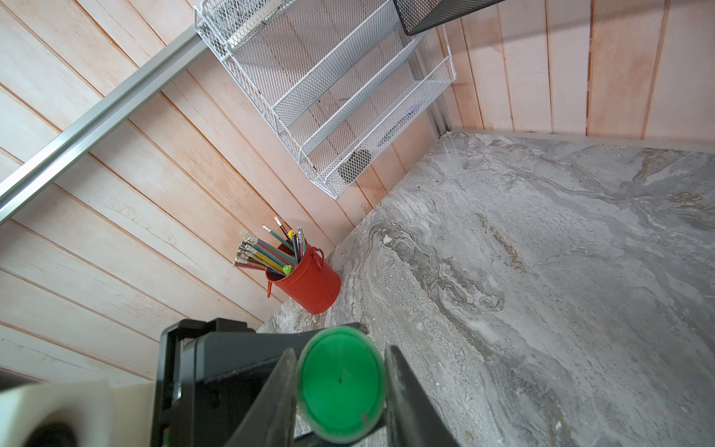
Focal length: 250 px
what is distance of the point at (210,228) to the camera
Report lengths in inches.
20.2
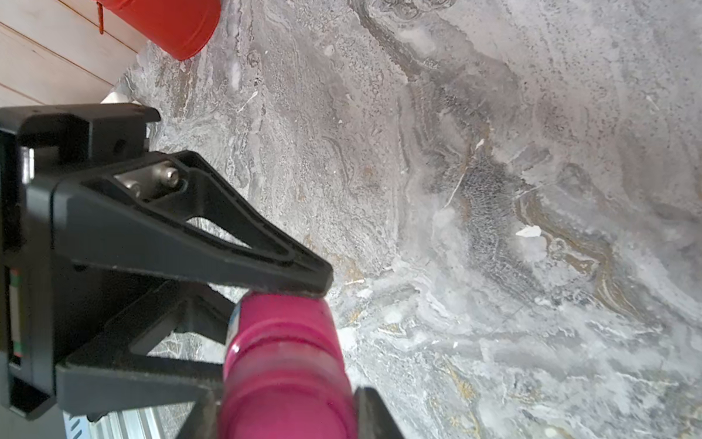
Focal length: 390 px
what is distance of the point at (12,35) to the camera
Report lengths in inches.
17.5
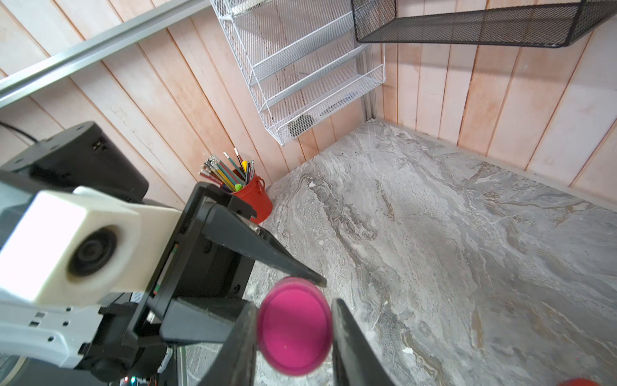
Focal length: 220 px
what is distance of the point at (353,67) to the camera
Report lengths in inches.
25.6
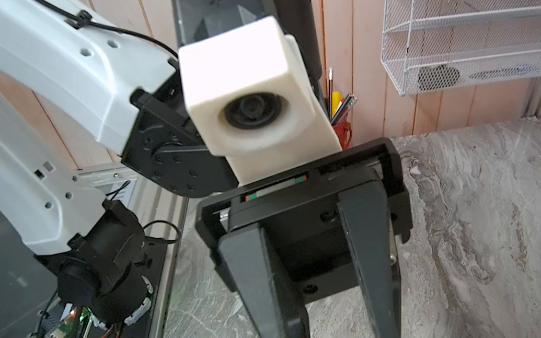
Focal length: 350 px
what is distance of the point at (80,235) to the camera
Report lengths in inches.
14.9
